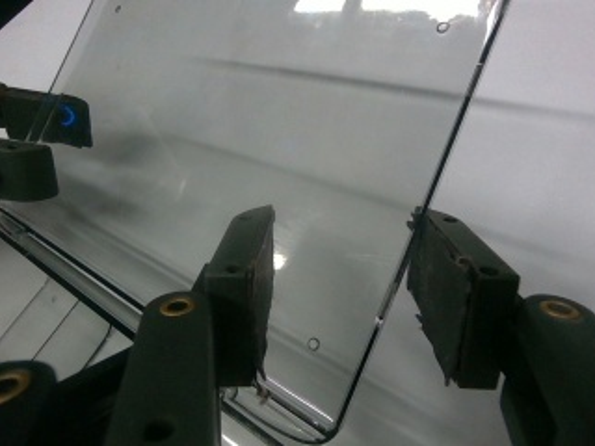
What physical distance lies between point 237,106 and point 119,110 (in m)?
0.097

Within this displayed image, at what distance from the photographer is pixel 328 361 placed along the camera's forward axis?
0.475ft

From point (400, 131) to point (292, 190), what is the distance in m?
0.058

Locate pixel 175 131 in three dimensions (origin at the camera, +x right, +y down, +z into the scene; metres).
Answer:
(-0.074, -0.056, 0.246)

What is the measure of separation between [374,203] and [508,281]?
4.13 inches

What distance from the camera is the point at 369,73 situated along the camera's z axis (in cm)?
21.7

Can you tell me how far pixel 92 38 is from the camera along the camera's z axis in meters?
0.360

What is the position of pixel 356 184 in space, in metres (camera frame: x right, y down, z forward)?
(0.026, -0.017, 0.181)

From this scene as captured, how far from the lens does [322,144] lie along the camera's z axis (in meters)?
0.201

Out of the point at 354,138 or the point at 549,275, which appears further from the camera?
the point at 354,138

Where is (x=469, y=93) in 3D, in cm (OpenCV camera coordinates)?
(8.1, -6.1, 18.7)

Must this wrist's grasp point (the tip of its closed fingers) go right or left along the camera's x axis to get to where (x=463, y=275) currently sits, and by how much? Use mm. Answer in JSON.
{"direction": "right", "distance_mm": 21}

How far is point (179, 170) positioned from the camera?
22.6 centimetres

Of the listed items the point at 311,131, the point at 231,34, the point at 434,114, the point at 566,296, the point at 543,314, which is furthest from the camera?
the point at 231,34

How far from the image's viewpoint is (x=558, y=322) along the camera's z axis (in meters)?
0.065

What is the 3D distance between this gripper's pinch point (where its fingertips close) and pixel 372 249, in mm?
54

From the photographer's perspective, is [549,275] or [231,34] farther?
[231,34]

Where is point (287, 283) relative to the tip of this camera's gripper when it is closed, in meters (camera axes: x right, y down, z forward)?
(-0.014, 0.018, 0.054)

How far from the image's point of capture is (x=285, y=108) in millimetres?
224

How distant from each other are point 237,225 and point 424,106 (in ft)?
0.444

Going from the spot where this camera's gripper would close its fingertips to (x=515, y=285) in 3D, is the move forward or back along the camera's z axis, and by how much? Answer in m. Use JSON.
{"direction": "back", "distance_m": 0.042}

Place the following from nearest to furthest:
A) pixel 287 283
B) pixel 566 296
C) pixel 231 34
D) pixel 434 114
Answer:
pixel 566 296, pixel 287 283, pixel 434 114, pixel 231 34

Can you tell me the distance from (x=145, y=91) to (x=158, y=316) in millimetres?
253

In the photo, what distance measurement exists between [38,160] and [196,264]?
0.248 feet

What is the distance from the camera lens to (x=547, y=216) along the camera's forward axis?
0.479 ft

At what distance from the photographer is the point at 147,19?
0.343 meters
